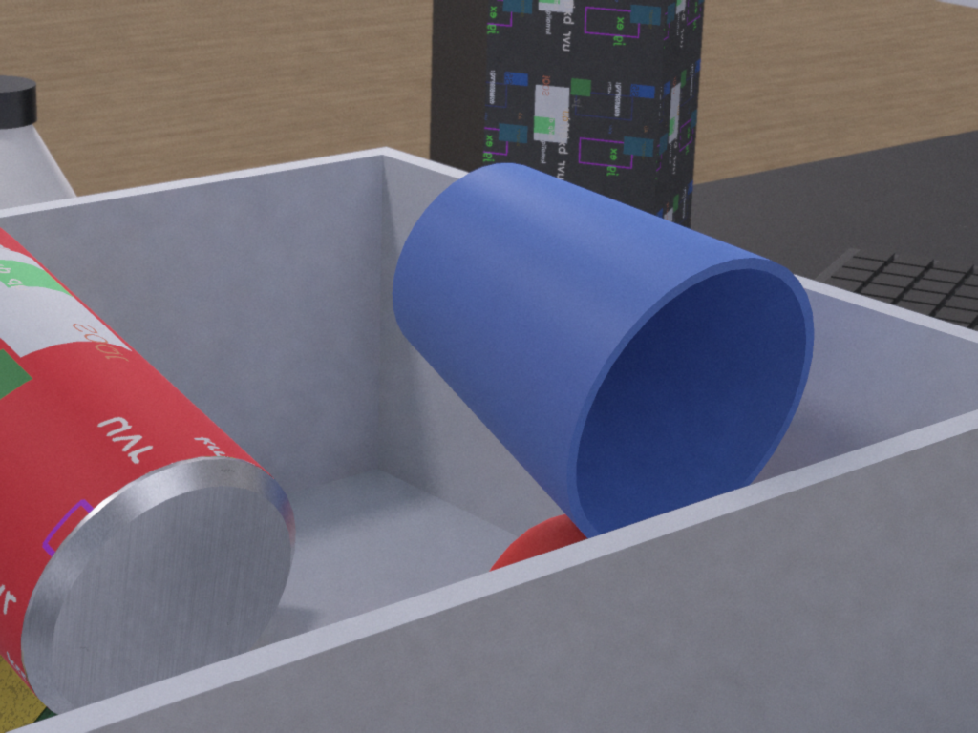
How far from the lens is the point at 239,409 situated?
28.77 inches

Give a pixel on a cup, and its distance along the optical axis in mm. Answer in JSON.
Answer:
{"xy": [560, 314], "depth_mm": 525}

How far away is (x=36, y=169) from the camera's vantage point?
75.2 centimetres

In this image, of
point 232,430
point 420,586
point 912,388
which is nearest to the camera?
point 912,388

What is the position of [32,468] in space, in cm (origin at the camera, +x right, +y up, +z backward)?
(-9.2, -2.1, -43.4)

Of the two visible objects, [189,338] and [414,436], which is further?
[414,436]

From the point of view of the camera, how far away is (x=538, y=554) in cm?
56.0

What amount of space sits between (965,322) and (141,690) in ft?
2.037

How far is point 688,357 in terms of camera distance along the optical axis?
23.13 inches

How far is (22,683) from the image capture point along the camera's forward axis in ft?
1.648

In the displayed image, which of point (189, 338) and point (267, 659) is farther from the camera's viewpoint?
point (189, 338)

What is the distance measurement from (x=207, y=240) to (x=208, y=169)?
3164mm

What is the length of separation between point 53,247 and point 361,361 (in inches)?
5.36

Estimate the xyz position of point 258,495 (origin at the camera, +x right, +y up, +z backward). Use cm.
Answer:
(-4.8, -2.7, -44.4)

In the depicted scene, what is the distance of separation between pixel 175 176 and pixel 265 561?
11.074ft

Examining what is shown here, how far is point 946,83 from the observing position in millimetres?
4770

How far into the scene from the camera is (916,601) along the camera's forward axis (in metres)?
0.505

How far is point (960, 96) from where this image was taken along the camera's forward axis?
4635mm
